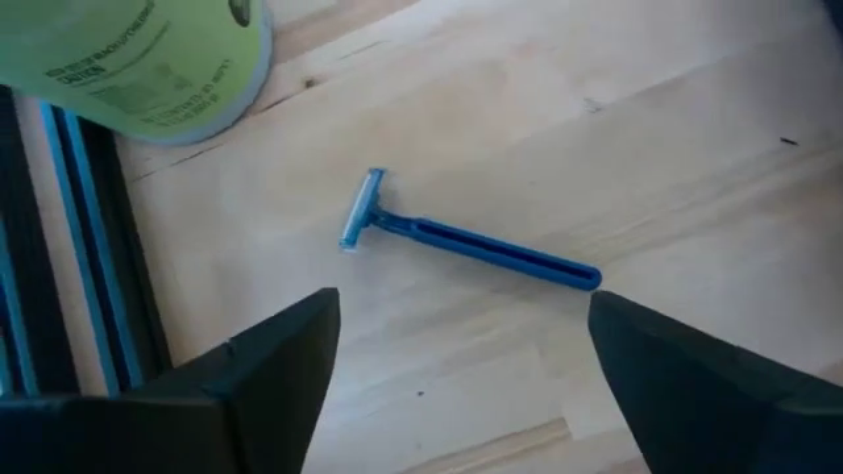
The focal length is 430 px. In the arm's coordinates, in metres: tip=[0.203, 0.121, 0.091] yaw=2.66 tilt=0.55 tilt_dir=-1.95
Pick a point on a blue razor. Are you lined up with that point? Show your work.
Blue razor: pixel (469, 244)
Where the gripper would land: (458, 321)
Offset right in the picture ~ 0.005 m
Offset up in the picture ~ 0.035 m
Picture right, in the arm's axes = (cos(yaw), sin(yaw)) = (cos(2.66), sin(2.66)) = (-0.886, 0.463)
Picture up, in the arm's axes = (-sin(yaw), cos(yaw)) = (-0.463, -0.886)
Move = offset right * picture right + offset up * picture up = 0.005 * (-0.886, 0.463) + 0.035 * (-0.463, -0.886) = (-0.021, -0.029) m
Target = tip + move = (0.203, 0.121) + (-0.021, -0.029) = (0.182, 0.092) m
Distance to move = sqrt((-0.021)**2 + (-0.029)**2) = 0.036 m
Lined up (within 0.02 m)? 0.036 >= 0.02, so no
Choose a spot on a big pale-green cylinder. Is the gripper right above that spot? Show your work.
Big pale-green cylinder: pixel (132, 66)
Where the gripper would land: (458, 321)
Offset right in the picture ~ -0.118 m
Offset up in the picture ~ 0.090 m
Picture right, in the arm's axes = (cos(yaw), sin(yaw)) = (cos(2.66), sin(2.66)) = (-0.886, 0.463)
Picture up, in the arm's axes = (-sin(yaw), cos(yaw)) = (-0.463, -0.886)
Move = offset right * picture right + offset up * picture up = -0.118 * (-0.886, 0.463) + 0.090 * (-0.463, -0.886) = (0.063, -0.134) m
Target = tip + move = (0.203, 0.121) + (0.063, -0.134) = (0.266, -0.013) m
Distance to move = sqrt(0.063**2 + (-0.134)**2) = 0.148 m
Lined up (within 0.02 m)? 0.148 >= 0.02, so no
